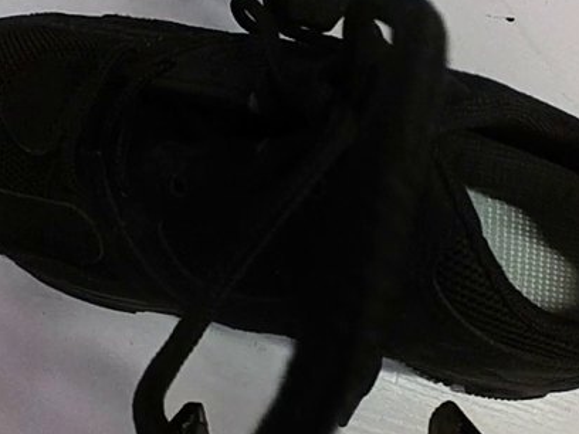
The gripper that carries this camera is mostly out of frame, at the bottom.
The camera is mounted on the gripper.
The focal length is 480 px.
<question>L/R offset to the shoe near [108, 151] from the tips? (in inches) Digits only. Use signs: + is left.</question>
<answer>2.0</answer>
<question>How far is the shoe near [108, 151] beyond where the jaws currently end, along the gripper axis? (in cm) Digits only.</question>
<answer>3.6</answer>
